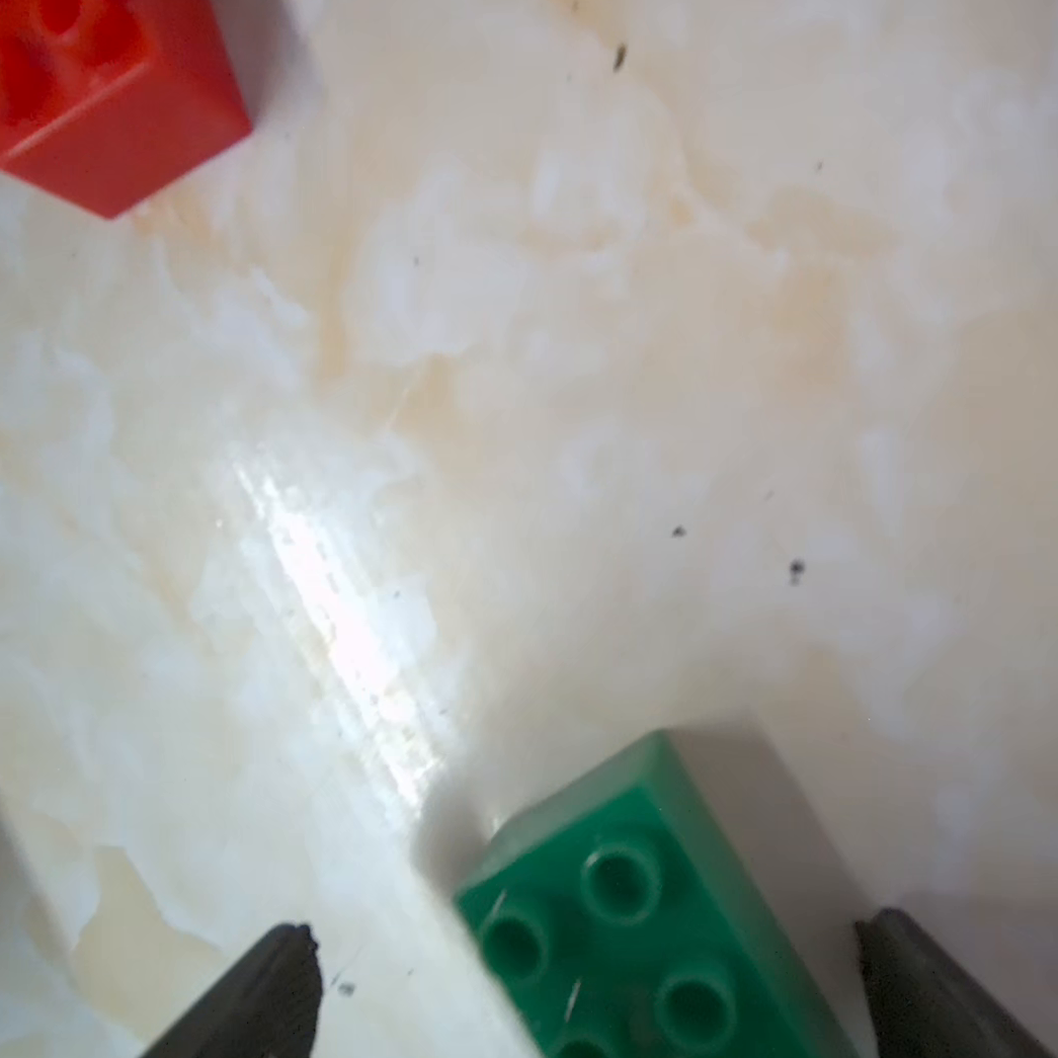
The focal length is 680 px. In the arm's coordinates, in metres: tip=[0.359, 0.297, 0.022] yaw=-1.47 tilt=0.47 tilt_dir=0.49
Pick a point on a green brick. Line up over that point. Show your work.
Green brick: at (651, 997)
Spot straight below the gripper: (597, 968)
Offset right in the picture ≈ 0.008 m
Offset up in the picture ≈ 0.002 m
Picture right, in the arm's axes = (cos(yaw), sin(yaw)) = (cos(-1.47), sin(-1.47)) = (0.101, -0.995)
Picture up, in the arm's axes = (-sin(yaw), cos(yaw)) = (0.995, 0.101)
Move = offset right · picture right + offset up · picture up = 0.008 · (0.101, -0.995) + 0.002 · (0.995, 0.101) = (0.003, -0.008) m
New position = tip + move = (0.359, 0.297) + (0.003, -0.008) = (0.362, 0.289) m
Distance to move = √(0.003² + (-0.008)²) = 0.009 m
Lined up before moving (within 0.02 m)? 0.009 < 0.02, so yes
